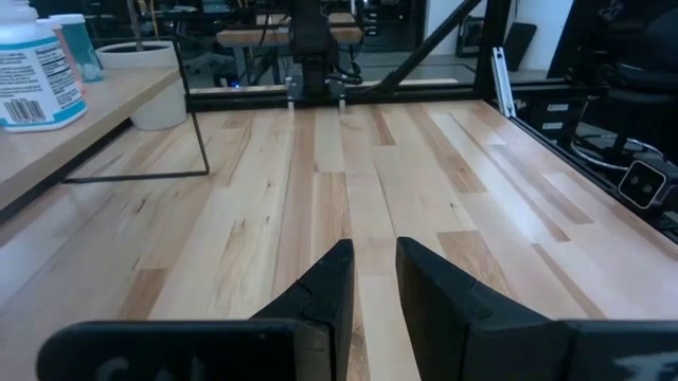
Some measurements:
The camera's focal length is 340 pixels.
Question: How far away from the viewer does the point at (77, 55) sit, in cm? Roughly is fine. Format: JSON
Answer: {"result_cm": 34}

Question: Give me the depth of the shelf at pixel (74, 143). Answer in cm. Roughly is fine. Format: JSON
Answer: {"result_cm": 23}

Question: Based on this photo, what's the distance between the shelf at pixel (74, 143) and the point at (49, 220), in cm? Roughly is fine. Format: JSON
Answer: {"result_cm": 25}

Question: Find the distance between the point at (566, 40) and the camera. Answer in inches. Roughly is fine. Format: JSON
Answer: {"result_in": 31}

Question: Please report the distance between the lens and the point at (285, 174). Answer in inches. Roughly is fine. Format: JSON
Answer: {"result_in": 19}

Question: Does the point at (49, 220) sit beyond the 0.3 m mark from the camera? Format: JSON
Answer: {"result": true}

